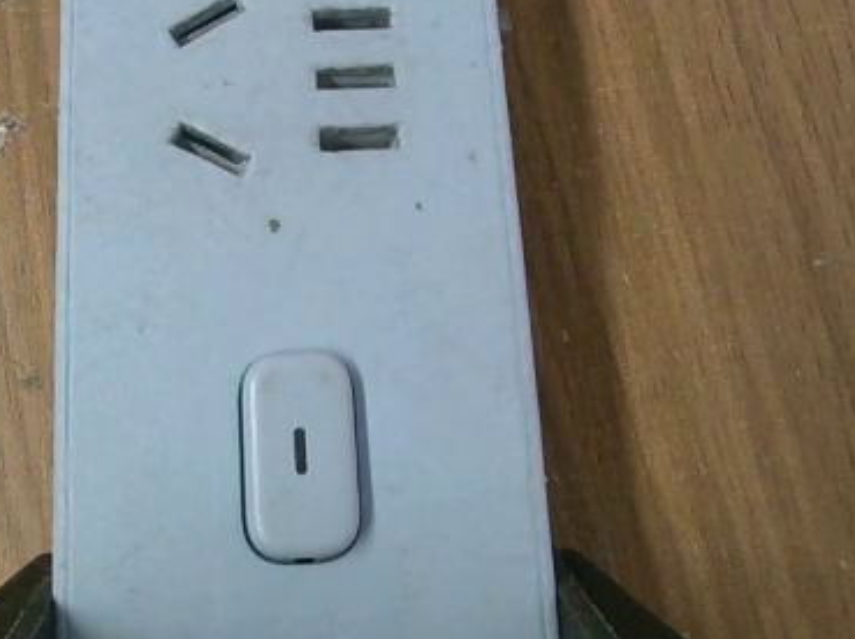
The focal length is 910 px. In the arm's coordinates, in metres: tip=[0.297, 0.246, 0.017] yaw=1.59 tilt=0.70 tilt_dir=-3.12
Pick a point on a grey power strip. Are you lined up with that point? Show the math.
Grey power strip: at (309, 635)
Going straight down, the gripper lands at: (309, 604)
Offset right in the image ≈ 0.000 m
Offset up in the image ≈ -0.001 m
Image right, in the arm's axes = (cos(yaw), sin(yaw)) = (cos(1.59), sin(1.59)) = (-0.019, 1.000)
Image up, in the arm's axes = (-sin(yaw), cos(yaw)) = (-1.000, -0.019)
Move = offset right * image right + offset up * image up = 0.000 * (-0.019, 1.000) + (-0.001) * (-1.000, -0.019) = (0.001, 0.000) m
Target = tip + move = (0.297, 0.246) + (0.001, 0.000) = (0.298, 0.246) m
Length of the move = sqrt(0.001^2 + 0.000^2) = 0.001 m
Lined up (within 0.02 m)? 0.001 < 0.02, so yes
